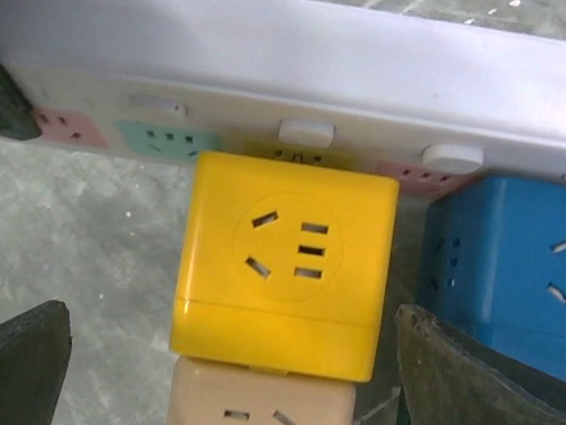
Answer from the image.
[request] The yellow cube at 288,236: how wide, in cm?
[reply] 5.7
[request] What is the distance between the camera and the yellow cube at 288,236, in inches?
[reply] 6.2
